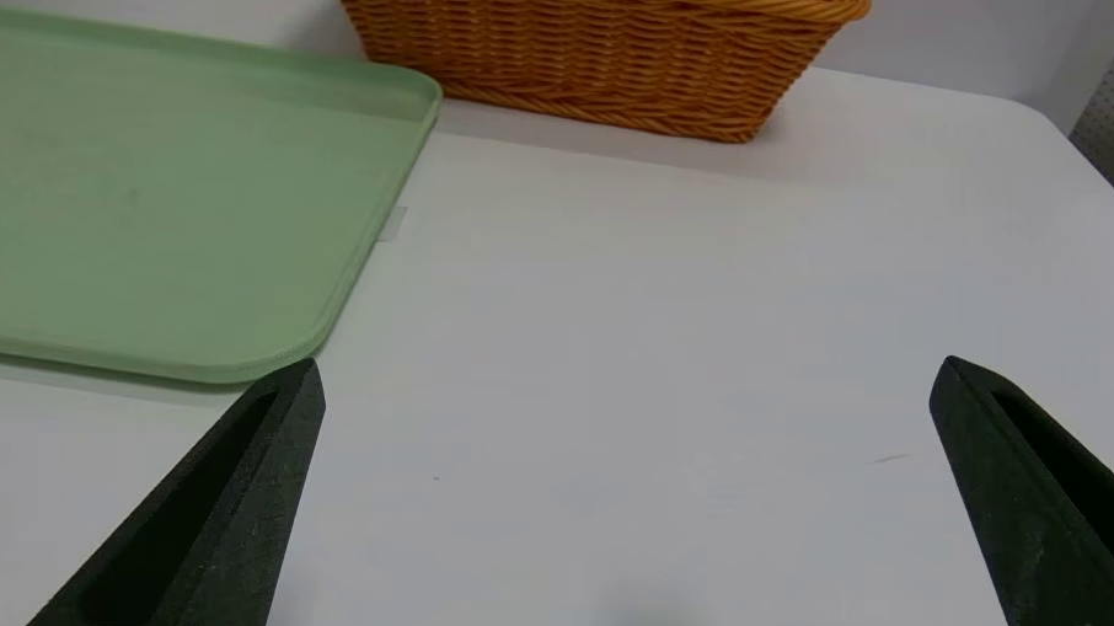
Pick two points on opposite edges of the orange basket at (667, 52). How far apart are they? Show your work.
Physical size ≈ 23.9 cm
Opposite edges: (369, 56), (814, 56)
Apparent size = 814 - 369 = 445 px
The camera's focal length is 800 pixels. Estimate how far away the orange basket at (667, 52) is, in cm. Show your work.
Distance = focal length · physical size / apparent size = 800 · 23.9 / 445 = 43.0 cm
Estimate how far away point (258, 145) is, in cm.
38.1
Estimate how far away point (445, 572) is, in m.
0.22
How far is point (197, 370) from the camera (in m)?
0.26
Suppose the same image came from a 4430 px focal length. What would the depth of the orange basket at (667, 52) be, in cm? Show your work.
Distance = focal length · physical size / apparent size = 4430 · 23.9 / 445 = 237.9 cm
